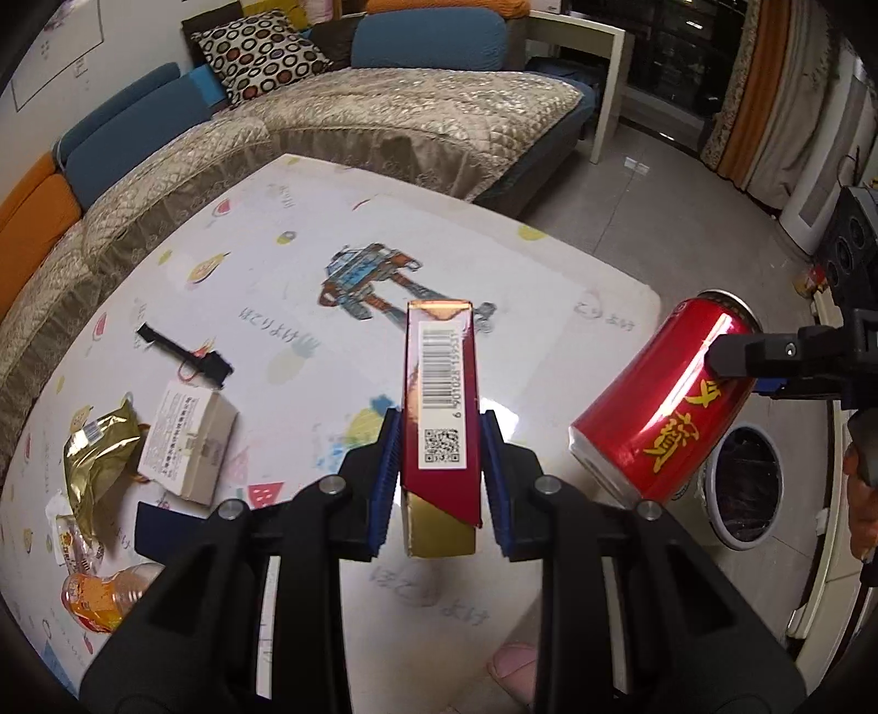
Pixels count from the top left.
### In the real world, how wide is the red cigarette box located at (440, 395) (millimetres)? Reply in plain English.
From the image, the width of the red cigarette box located at (440, 395) is estimated at 22mm.

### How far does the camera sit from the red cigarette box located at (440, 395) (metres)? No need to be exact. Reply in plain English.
From where the picture was taken, the red cigarette box located at (440, 395) is about 0.10m away.

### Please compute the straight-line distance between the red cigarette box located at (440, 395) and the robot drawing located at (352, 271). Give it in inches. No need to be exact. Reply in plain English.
In the real scene, the red cigarette box located at (440, 395) and the robot drawing located at (352, 271) are separated by 11in, point to point.

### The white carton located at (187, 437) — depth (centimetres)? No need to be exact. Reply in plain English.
From the lens, the white carton located at (187, 437) is about 20cm away.

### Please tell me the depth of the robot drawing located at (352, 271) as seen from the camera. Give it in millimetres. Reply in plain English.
Along the camera's viewing axis, the robot drawing located at (352, 271) is 339mm out.

